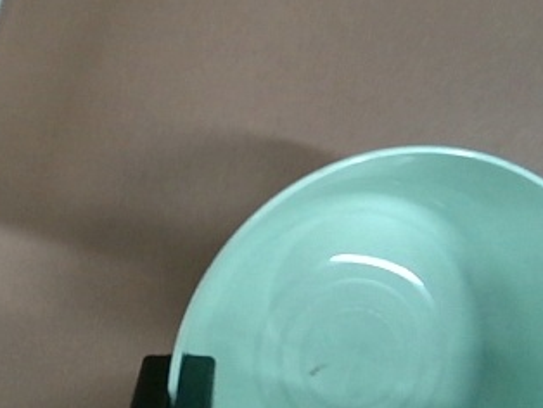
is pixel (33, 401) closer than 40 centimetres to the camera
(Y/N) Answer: Y
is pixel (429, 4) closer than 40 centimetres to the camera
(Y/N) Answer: Y
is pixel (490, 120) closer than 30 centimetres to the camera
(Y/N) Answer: Y
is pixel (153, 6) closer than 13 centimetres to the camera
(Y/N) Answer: N
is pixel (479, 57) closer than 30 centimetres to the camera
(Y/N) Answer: Y
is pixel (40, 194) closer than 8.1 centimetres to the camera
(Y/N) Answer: N
